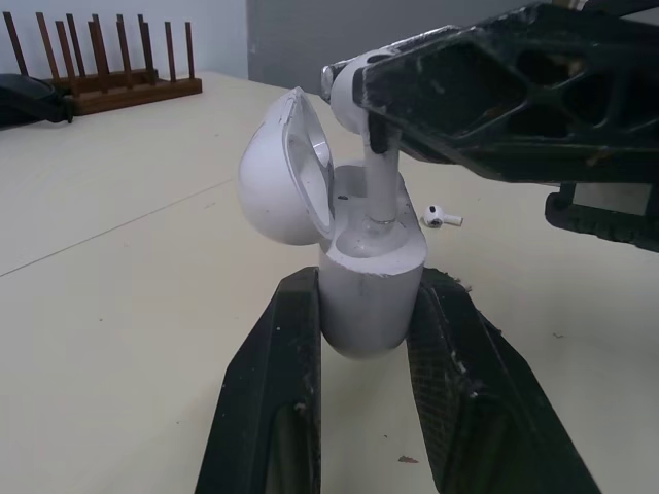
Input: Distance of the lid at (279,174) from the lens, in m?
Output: roughly 0.068 metres
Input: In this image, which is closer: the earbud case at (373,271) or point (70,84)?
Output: the earbud case at (373,271)
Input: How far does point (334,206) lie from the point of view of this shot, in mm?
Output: roughly 80 millimetres
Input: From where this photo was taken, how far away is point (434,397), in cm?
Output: roughly 6.9 centimetres
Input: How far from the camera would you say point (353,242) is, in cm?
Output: roughly 7.4 centimetres
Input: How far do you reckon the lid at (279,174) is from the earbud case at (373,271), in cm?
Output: roughly 2.3 centimetres
